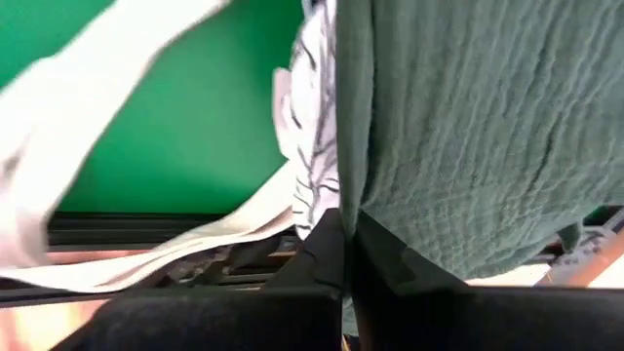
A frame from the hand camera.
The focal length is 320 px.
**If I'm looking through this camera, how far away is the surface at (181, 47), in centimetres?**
16.5

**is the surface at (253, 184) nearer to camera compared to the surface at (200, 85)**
no

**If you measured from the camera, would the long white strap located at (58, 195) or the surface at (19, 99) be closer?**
surface at (19, 99)

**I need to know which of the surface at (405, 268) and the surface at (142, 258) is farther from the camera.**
surface at (142, 258)

